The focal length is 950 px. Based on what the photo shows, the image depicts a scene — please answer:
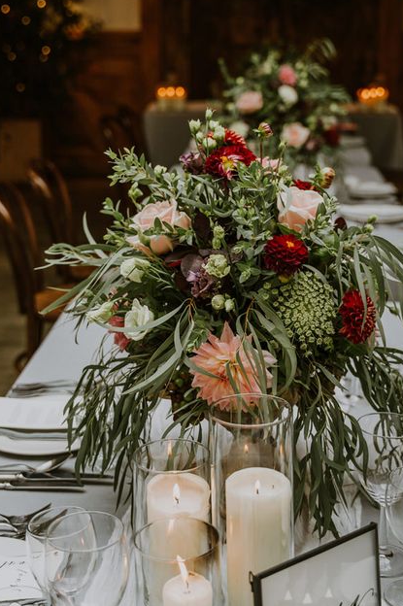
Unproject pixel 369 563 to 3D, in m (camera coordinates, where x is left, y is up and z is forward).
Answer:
(-0.18, -0.28, 1.06)

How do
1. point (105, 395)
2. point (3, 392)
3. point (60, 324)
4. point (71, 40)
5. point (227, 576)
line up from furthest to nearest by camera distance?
point (71, 40), point (3, 392), point (60, 324), point (105, 395), point (227, 576)

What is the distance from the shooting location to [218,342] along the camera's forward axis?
125 cm

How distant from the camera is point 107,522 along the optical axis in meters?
1.10

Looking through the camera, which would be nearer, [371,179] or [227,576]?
[227,576]

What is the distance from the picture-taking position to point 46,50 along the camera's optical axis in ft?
27.2

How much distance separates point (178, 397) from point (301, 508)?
25 centimetres

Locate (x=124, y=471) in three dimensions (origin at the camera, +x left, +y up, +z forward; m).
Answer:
(0.11, -0.24, 1.38)

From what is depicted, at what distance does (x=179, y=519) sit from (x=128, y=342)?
1.15 feet

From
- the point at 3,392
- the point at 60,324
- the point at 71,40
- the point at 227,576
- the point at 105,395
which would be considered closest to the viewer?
the point at 227,576

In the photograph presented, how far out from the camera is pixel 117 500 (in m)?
1.38

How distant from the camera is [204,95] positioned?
9.23 m

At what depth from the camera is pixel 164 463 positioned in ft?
3.84

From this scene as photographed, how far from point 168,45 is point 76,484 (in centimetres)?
803

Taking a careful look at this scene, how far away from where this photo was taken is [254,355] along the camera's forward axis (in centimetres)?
124

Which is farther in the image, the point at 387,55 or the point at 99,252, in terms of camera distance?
the point at 387,55

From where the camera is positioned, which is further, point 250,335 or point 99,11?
point 99,11

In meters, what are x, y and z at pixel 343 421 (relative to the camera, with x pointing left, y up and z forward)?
(-0.19, -0.16, 1.25)

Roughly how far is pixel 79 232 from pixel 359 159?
2201mm

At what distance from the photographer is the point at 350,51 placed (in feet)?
29.6

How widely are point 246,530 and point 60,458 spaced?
0.59 meters

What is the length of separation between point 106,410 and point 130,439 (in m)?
0.06

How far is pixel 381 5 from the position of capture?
8817 millimetres
